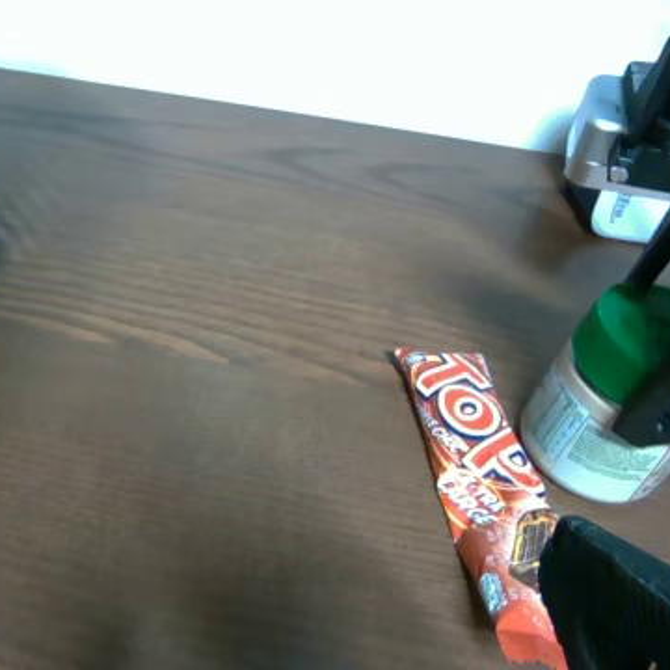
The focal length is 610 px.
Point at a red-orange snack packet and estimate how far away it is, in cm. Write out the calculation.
Location: (501, 518)
Edges: (448, 518), (544, 487)
Span in pixels = √((544 - 448)² + (518 - 487)²) = 101 px
True span ≈ 4.2 cm
Distance = focal length · true span / span in pixels = 610 · 4.2 / 101 = 25.4 cm
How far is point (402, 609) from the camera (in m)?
0.234
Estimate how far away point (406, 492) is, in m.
0.275
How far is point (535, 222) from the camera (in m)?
0.476
